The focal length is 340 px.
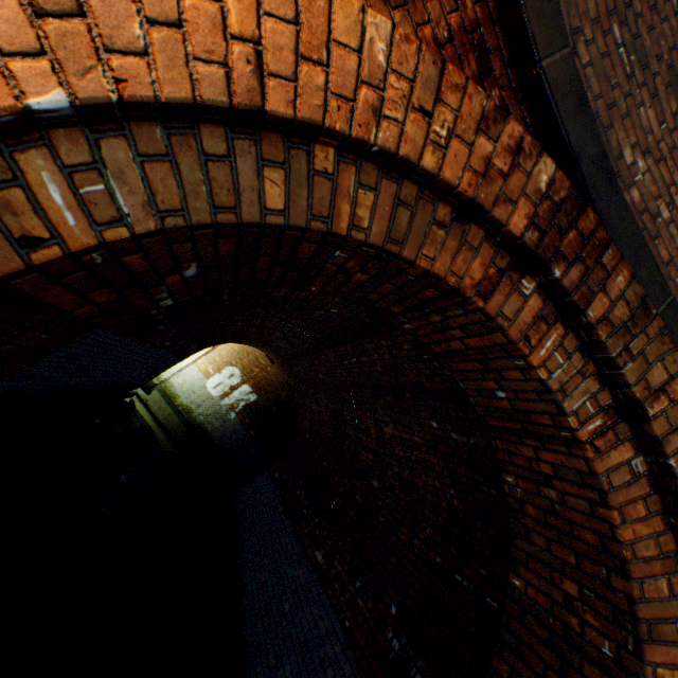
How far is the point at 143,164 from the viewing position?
101cm

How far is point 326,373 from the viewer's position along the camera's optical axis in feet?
24.3

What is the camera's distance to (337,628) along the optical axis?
4172 mm

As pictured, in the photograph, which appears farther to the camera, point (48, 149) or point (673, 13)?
point (673, 13)

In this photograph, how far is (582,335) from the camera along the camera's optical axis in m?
1.71

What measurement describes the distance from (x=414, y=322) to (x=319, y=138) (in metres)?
1.22

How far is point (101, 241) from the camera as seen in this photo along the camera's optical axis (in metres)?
0.99

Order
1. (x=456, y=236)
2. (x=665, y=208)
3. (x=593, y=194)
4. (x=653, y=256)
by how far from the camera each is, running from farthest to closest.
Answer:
1. (x=665, y=208)
2. (x=653, y=256)
3. (x=593, y=194)
4. (x=456, y=236)

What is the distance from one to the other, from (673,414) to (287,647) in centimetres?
509

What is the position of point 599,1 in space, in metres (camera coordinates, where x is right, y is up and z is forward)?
(1.42, 1.84, 1.85)

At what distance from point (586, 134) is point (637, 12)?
1126 millimetres

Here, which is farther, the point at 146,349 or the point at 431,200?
the point at 146,349

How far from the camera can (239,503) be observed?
1022 cm

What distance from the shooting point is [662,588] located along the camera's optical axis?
65.4 inches

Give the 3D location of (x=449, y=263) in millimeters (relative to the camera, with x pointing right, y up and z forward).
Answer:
(494, 338, 1513)

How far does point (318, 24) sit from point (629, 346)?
192 centimetres

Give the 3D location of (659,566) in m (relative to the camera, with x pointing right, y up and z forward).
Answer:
(1.59, -1.13, 1.68)

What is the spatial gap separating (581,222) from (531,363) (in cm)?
70

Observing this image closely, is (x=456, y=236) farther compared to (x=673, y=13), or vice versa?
(x=673, y=13)

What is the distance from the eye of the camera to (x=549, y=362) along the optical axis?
170cm

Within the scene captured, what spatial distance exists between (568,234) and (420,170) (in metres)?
0.82

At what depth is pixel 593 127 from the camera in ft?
5.57

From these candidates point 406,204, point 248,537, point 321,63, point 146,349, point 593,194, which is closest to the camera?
point 321,63
